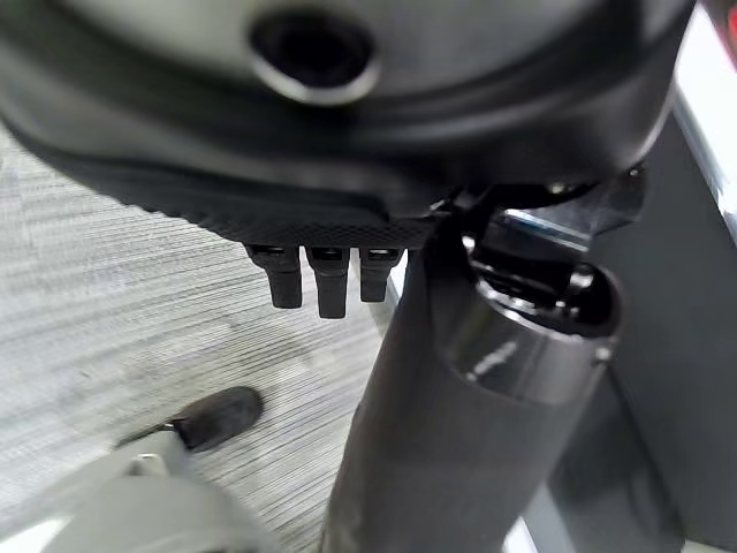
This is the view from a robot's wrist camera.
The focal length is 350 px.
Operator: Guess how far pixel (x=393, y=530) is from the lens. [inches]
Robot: 3.3 in
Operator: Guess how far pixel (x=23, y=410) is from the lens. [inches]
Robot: 16.7 in
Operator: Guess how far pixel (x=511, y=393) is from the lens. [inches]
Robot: 2.5 in
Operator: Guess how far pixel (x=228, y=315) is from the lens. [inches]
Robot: 20.8 in
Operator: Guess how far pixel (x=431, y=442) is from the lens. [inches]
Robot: 2.8 in
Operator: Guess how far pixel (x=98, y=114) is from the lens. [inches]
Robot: 1.9 in
